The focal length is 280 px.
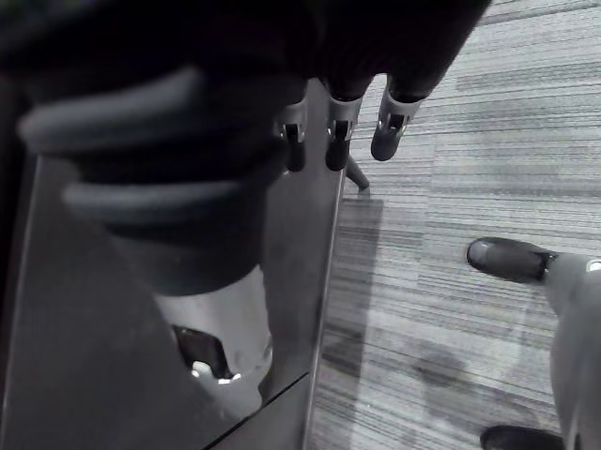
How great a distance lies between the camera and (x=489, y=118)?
0.586m

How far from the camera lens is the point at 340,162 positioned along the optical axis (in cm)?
17.5

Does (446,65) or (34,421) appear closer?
(446,65)

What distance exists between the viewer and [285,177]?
302 mm

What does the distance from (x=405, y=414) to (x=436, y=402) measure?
72 millimetres

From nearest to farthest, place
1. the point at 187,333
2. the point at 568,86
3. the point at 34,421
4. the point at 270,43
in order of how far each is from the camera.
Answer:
the point at 270,43 → the point at 187,333 → the point at 34,421 → the point at 568,86

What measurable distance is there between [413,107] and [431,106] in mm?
649

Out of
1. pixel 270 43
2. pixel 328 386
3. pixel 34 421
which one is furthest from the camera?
pixel 328 386

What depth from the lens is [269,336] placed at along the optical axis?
86 millimetres

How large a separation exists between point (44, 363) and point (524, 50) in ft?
2.805

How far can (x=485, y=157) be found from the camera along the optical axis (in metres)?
0.582

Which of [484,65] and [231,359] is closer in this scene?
[231,359]

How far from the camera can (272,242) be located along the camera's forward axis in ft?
0.959

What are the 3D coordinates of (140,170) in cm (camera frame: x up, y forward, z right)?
(1.1, 4.8, -2.5)

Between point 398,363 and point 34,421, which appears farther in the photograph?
point 398,363

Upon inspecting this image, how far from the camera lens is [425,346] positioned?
0.597m

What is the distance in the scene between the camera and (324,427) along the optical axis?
0.690m

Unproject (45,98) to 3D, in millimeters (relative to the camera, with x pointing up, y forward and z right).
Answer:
(20, 42, -37)

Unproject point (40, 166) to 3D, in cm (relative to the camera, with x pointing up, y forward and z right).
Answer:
(3.0, 12.3, -10.9)

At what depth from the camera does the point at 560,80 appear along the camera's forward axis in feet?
1.739

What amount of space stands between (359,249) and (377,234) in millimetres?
59

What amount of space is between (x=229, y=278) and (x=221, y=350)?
2.1 cm

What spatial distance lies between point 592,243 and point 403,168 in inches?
14.34
